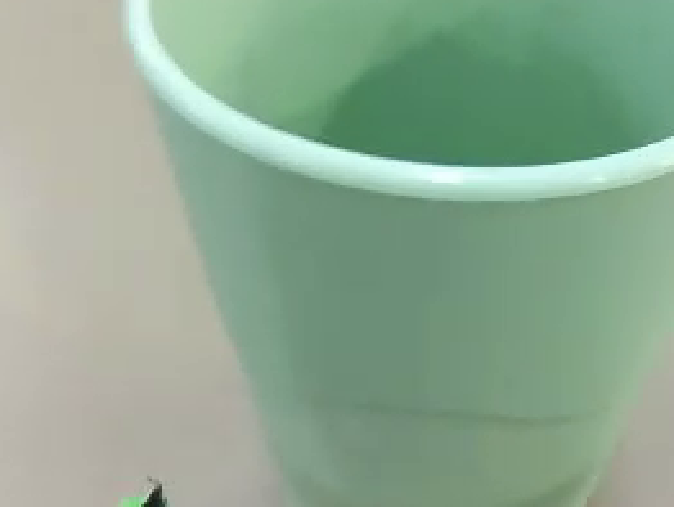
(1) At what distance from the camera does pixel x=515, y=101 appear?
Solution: Close to 173 mm.
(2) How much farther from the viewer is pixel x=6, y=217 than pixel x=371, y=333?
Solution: That's about 208 mm.
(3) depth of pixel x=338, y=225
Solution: About 98 mm.
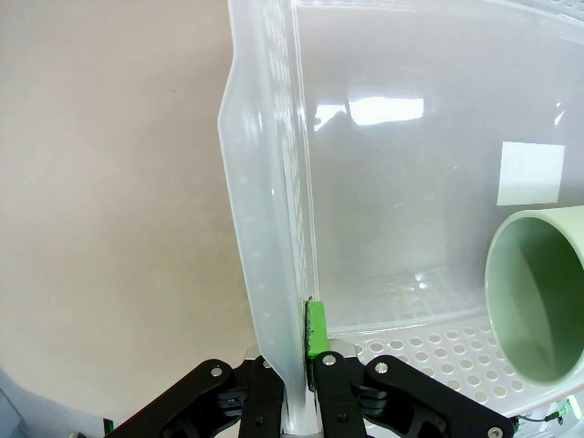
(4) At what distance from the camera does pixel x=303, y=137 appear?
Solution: Close to 160 mm.
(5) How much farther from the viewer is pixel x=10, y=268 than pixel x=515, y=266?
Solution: That's about 59 mm.
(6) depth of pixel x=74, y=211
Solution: About 191 mm.
